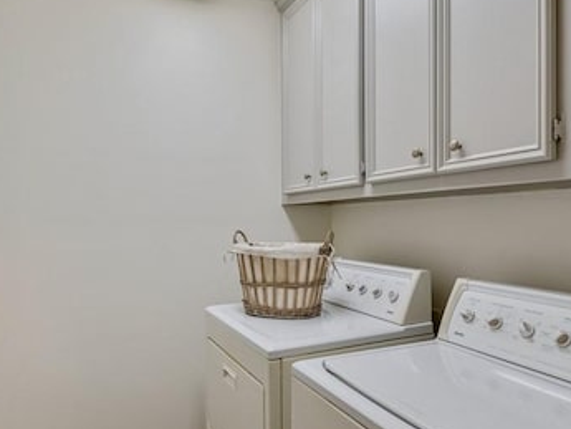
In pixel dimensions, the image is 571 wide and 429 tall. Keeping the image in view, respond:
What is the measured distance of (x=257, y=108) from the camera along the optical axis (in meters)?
2.33

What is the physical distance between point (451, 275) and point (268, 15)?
64.1 inches

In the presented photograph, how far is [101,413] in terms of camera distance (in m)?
1.96

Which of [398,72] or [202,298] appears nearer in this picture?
[398,72]

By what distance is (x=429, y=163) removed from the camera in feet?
4.56

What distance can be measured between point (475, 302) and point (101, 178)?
1.62 metres

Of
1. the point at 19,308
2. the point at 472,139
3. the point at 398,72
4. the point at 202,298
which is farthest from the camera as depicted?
the point at 202,298

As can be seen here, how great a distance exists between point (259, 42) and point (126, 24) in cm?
67

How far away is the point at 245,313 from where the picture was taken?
1679 mm

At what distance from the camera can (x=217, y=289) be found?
2.21 metres

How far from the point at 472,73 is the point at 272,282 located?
92 cm

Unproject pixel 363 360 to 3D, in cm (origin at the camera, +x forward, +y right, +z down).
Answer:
(115, 20, 38)

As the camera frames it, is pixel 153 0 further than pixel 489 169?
Yes

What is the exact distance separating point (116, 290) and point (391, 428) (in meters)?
1.55

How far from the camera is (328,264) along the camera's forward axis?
65.5 inches

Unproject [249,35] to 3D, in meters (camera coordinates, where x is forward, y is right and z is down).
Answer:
(2.31, -0.20, -0.94)

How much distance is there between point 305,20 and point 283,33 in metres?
0.25

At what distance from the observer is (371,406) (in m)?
0.89

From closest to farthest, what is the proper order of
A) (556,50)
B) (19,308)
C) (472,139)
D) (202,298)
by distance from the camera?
(556,50) < (472,139) < (19,308) < (202,298)

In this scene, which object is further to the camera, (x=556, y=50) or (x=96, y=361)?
(x=96, y=361)

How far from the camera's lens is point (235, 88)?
2273mm

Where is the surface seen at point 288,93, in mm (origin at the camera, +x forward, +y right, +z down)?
(2276, 12, -620)

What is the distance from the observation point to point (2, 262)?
1806mm
